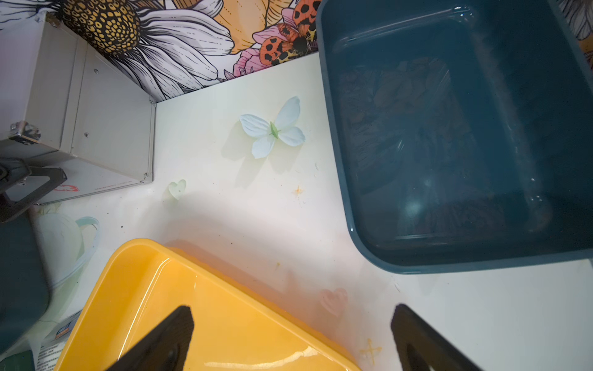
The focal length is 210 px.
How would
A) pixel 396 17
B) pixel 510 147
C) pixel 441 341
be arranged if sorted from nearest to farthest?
pixel 441 341 < pixel 510 147 < pixel 396 17

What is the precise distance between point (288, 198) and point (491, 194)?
258 millimetres

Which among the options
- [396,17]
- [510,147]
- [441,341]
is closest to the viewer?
[441,341]

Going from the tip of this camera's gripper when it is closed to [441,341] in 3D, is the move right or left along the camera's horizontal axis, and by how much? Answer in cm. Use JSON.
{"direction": "right", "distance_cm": 5.0}

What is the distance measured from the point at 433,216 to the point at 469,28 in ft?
0.843

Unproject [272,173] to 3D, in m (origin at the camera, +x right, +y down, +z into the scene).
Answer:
(-0.028, -0.029, 0.317)

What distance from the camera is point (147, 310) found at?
31.7 cm

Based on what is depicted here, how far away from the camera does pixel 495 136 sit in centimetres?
26.6

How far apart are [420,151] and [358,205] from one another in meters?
0.108

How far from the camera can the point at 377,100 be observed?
0.306m

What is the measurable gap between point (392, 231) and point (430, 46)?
25.9 cm

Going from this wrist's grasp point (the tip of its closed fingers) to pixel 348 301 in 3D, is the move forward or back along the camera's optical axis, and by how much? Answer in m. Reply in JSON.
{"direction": "forward", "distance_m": 0.169}

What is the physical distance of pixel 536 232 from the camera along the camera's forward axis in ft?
0.787

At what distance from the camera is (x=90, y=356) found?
0.911 ft

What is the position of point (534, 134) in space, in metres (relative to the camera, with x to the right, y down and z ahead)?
(0.291, -0.067, 0.248)

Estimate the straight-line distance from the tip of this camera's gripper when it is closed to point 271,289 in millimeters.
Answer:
205

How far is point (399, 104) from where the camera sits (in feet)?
0.980

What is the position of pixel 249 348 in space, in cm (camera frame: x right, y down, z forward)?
(-5.5, 19.2, 27.5)

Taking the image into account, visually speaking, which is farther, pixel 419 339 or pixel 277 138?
pixel 277 138

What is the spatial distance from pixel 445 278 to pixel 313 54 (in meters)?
0.360

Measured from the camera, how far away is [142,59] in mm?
335

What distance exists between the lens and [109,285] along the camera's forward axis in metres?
0.273

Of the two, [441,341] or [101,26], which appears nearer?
[441,341]

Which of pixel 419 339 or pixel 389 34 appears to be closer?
pixel 419 339

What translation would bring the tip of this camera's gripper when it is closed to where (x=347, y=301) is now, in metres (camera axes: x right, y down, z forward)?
(0.072, 0.078, 0.170)

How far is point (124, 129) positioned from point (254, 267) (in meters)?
0.279

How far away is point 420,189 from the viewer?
0.273m
